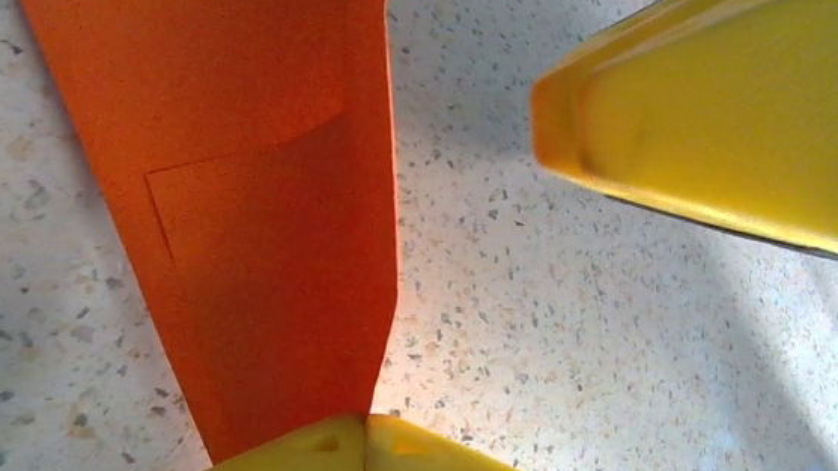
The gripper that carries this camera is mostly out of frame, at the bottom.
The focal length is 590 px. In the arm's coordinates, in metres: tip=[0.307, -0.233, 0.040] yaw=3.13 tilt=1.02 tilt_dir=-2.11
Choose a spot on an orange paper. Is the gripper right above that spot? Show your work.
Orange paper: at (208, 8)
Where the gripper would land: (270, 448)
Error right in the picture ≈ -0.026 m
Error up in the picture ≈ 0.087 m
Picture right, in the arm's axes = (cos(yaw), sin(yaw)) = (cos(3.13), sin(3.13)) = (-1.000, 0.012)
Picture up, in the arm's axes = (-sin(yaw), cos(yaw)) = (-0.012, -1.000)
Move = error right * picture right + error up * picture up = -0.026 * (-1.000, 0.012) + 0.087 * (-0.012, -1.000) = (0.025, -0.087) m
New position = tip + move = (0.307, -0.233) + (0.025, -0.087) = (0.332, -0.320) m
Length of the move = sqrt(0.025^2 + (-0.087)^2) = 0.091 m
Lined up (within 0.02 m)? 0.091 >= 0.02, so no
